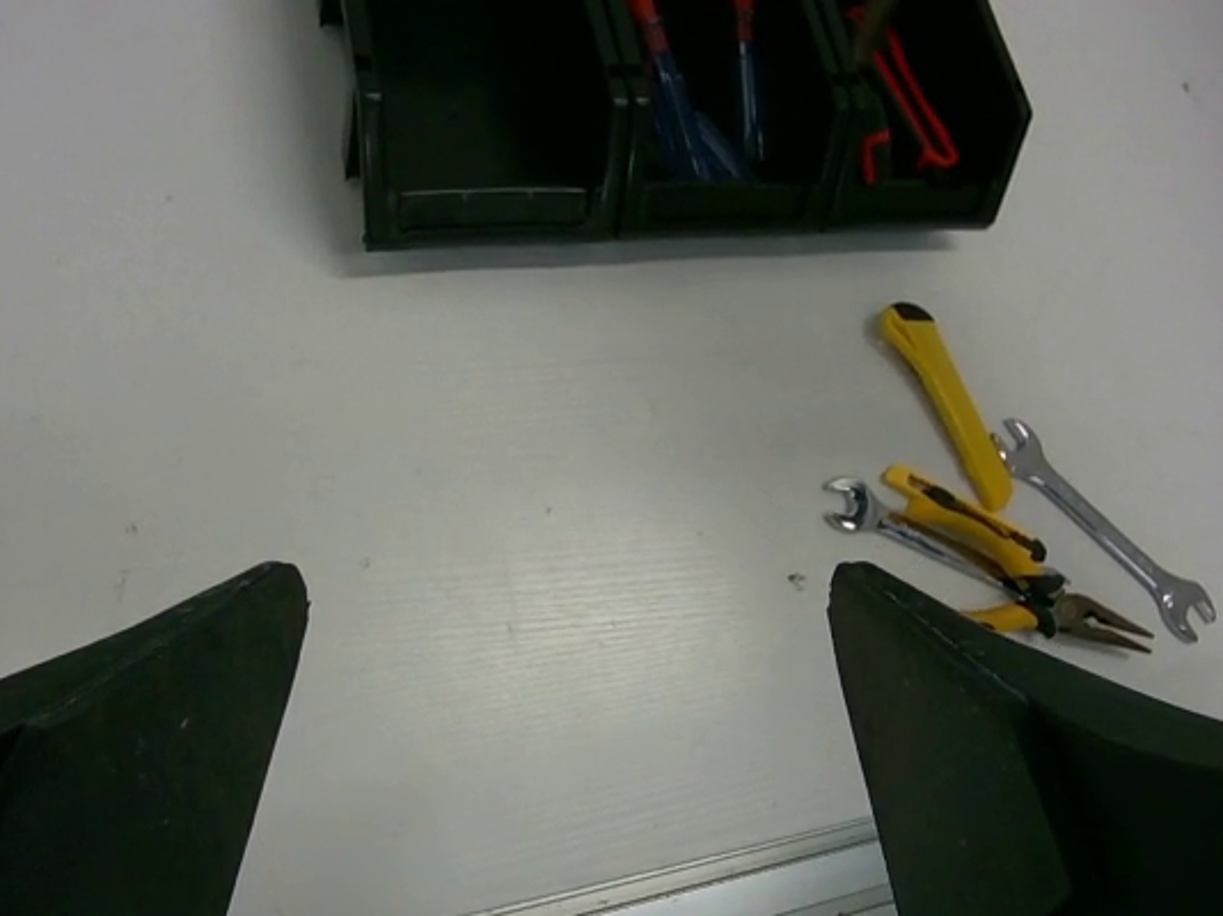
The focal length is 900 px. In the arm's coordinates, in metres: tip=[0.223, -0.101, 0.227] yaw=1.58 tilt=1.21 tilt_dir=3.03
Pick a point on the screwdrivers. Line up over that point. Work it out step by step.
Screwdrivers: at (669, 101)
Spot straight below the gripper: (415, 694)
Gap right in the picture ≈ 0.108 m
Gap up in the picture ≈ 0.294 m
Picture right, in the arm's axes = (cos(yaw), sin(yaw)) = (cos(1.58), sin(1.58)) = (-0.009, 1.000)
Picture up, in the arm's axes = (-sin(yaw), cos(yaw)) = (-1.000, -0.009)
Move = gap right × picture right + gap up × picture up = 0.108 × (-0.009, 1.000) + 0.294 × (-1.000, -0.009) = (-0.295, 0.105) m
Goal = tip + move = (0.223, -0.101) + (-0.295, 0.105) = (-0.072, 0.004) m
Distance to move = √((-0.295)² + 0.105²) = 0.313 m
Already lined up (within 0.02 m)? 0.313 ≥ 0.02, so no
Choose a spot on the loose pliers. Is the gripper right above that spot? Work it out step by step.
Loose pliers: at (995, 566)
Spot straight below the gripper: (415, 694)
Gap right in the picture ≈ 0.299 m
Gap up in the picture ≈ 0.070 m
Picture right, in the arm's axes = (cos(yaw), sin(yaw)) = (cos(1.58), sin(1.58)) = (-0.009, 1.000)
Picture up, in the arm's axes = (-sin(yaw), cos(yaw)) = (-1.000, -0.009)
Move = gap right × picture right + gap up × picture up = 0.299 × (-0.009, 1.000) + 0.070 × (-1.000, -0.009) = (-0.073, 0.298) m
Goal = tip + move = (0.223, -0.101) + (-0.073, 0.298) = (0.150, 0.197) m
Distance to move = √((-0.073)² + 0.298²) = 0.307 m
Lined up (within 0.02 m)? 0.307 ≥ 0.02, so no
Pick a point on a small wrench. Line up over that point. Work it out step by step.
Small wrench: at (850, 507)
Spot straight below the gripper: (415, 694)
Gap right in the picture ≈ 0.215 m
Gap up in the picture ≈ 0.097 m
Picture right, in the arm's axes = (cos(yaw), sin(yaw)) = (cos(1.58), sin(1.58)) = (-0.009, 1.000)
Picture up, in the arm's axes = (-sin(yaw), cos(yaw)) = (-1.000, -0.009)
Move = gap right × picture right + gap up × picture up = 0.215 × (-0.009, 1.000) + 0.097 × (-1.000, -0.009) = (-0.099, 0.214) m
Goal = tip + move = (0.223, -0.101) + (-0.099, 0.214) = (0.124, 0.113) m
Distance to move = √((-0.099)² + 0.214²) = 0.236 m
Already lined up (within 0.02 m)? 0.236 ≥ 0.02, so no
